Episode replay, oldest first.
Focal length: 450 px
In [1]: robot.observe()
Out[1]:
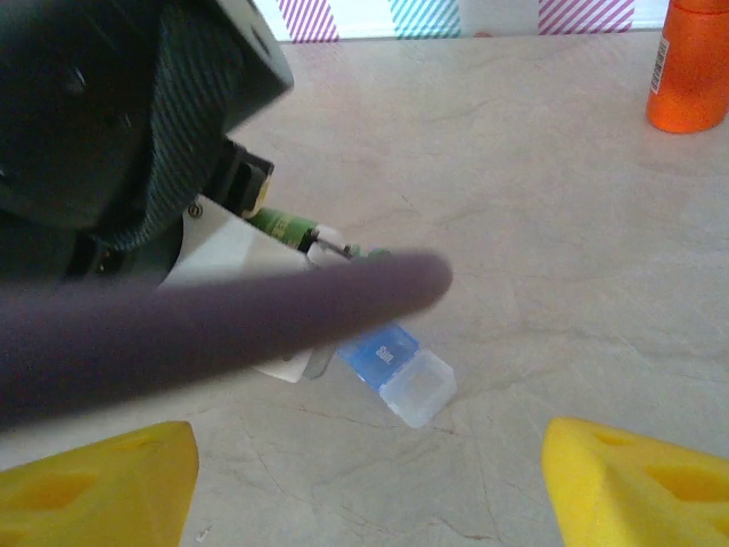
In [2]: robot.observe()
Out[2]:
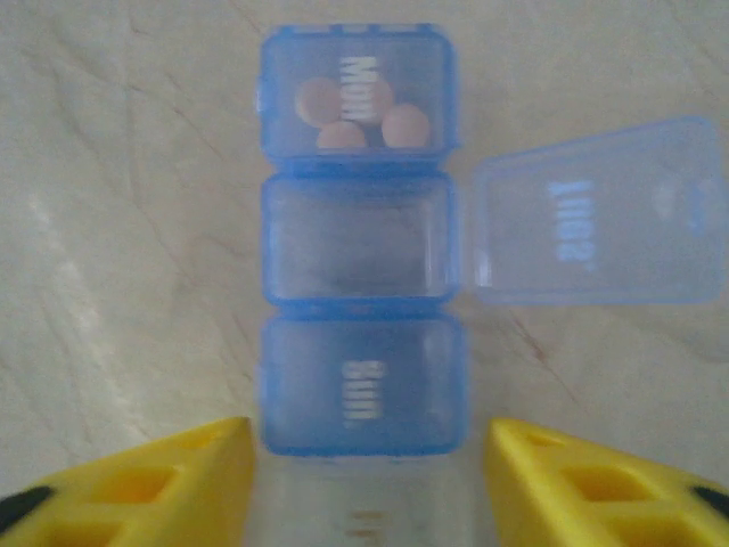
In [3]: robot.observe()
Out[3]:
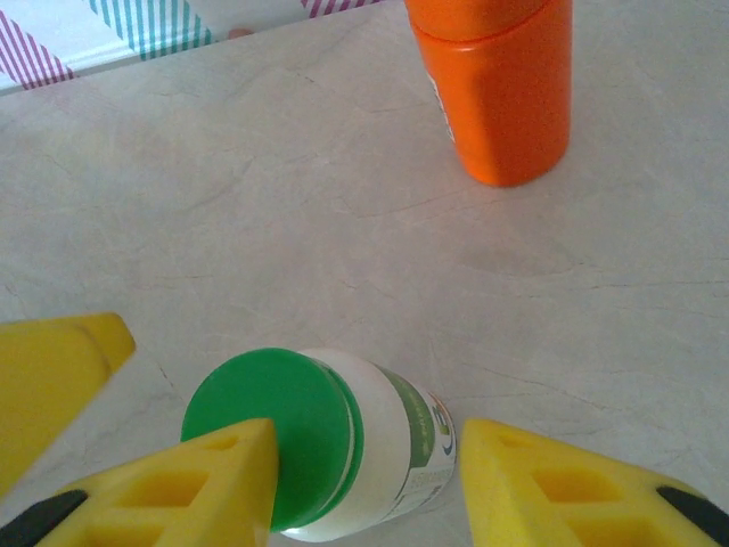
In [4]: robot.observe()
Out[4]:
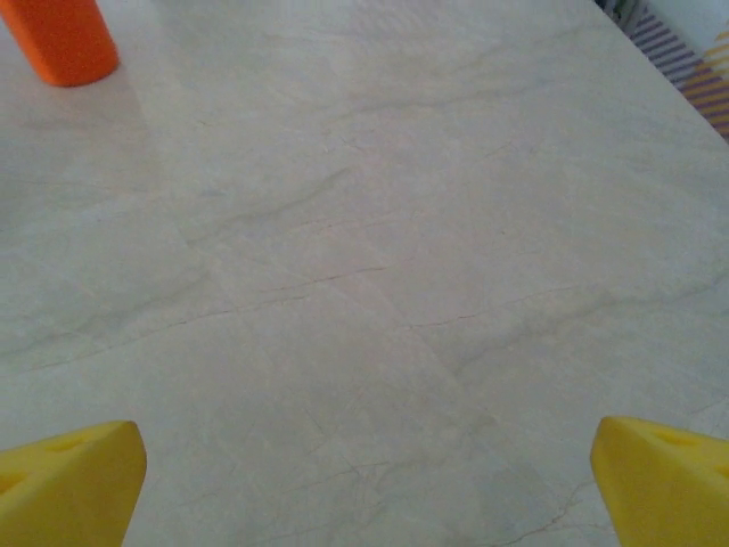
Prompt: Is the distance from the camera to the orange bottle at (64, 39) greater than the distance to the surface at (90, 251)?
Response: Yes

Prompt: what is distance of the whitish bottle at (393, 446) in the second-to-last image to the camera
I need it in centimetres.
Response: I'd estimate 10.8 cm.

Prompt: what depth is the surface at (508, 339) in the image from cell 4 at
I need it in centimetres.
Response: That's 19.3 cm.

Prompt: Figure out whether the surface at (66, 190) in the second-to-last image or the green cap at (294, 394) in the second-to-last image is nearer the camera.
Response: The green cap at (294, 394) in the second-to-last image, I think.

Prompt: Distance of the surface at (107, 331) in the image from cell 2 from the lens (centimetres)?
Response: It's 10.8 cm away.

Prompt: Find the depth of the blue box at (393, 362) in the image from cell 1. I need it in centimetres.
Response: It's roughly 26.9 cm from the lens.

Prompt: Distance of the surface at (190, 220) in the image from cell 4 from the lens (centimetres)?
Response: Estimated at 22.6 cm.

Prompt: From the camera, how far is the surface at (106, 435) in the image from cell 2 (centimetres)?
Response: The surface at (106, 435) in the image from cell 2 sits about 10.7 cm away.

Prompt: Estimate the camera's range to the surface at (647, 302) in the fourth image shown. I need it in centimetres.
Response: 20.6 cm.

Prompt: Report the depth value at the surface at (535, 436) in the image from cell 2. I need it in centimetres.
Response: It's 8.1 cm away.

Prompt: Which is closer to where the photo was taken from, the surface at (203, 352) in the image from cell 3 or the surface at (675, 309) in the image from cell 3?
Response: Should be the surface at (675, 309) in the image from cell 3.

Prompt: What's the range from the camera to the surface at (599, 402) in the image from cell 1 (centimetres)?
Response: Roughly 24.4 cm.

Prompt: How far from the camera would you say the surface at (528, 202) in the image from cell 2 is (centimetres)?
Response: Depth: 11.0 cm.

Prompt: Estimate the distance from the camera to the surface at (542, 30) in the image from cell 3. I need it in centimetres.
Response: 13.8 cm, roughly.

